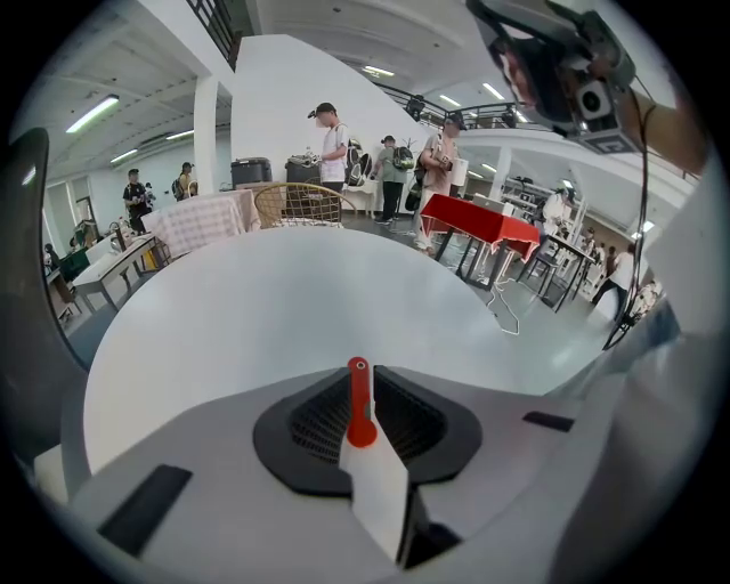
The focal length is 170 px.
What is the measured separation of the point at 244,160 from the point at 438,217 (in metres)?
2.483

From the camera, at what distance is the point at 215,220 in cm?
87.6

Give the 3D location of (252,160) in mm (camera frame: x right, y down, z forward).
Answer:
(-1442, -1646, 1700)

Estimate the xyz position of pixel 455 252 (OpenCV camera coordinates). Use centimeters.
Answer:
(123.3, -45.1, 210.6)

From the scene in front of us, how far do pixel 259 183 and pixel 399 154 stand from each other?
6.893 feet

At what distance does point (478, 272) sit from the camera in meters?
1.640

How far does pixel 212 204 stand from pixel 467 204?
5.415 ft

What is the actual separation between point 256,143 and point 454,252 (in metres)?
3.512

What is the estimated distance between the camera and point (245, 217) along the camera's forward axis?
3.818ft

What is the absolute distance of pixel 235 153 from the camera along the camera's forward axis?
1989 millimetres

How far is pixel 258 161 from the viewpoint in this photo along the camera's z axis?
172.7 cm

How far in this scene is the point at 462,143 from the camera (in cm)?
373.6

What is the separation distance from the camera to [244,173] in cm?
175.8

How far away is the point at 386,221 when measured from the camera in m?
2.971

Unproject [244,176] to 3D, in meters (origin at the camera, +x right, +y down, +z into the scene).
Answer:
(-1.573, -1.464, 1.771)

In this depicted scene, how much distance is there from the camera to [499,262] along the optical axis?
1.236 metres

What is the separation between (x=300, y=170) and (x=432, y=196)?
6.160 feet
